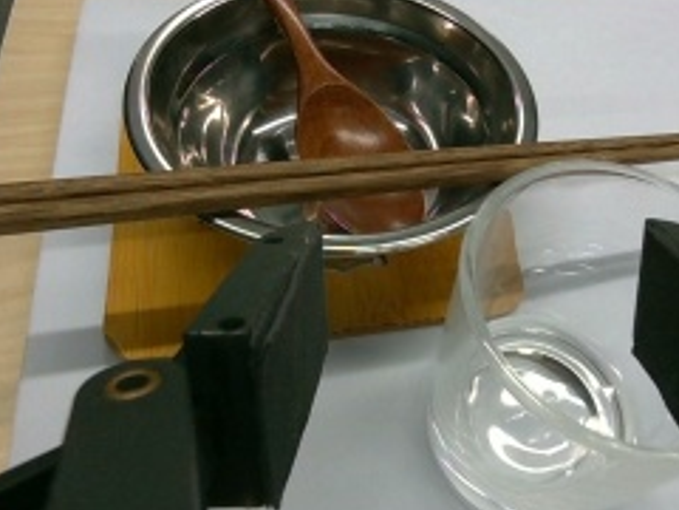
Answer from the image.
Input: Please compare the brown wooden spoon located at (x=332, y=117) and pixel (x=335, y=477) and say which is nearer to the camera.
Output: Pixel (x=335, y=477).
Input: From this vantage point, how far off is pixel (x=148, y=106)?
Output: Approx. 20.1 cm.
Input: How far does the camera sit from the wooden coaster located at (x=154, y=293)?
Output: Approx. 21.5 cm.
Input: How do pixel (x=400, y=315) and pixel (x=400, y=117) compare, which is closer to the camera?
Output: Pixel (x=400, y=315).
